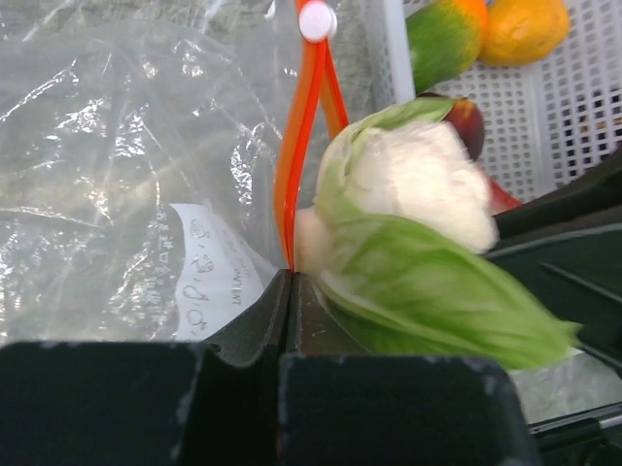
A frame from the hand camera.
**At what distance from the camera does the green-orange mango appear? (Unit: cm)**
30.7 cm

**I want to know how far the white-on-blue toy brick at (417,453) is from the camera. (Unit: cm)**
There isn't a white-on-blue toy brick in this view.

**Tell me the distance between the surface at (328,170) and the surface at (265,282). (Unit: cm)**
20.5 cm

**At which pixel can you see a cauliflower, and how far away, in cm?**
(408,183), 12.5 cm

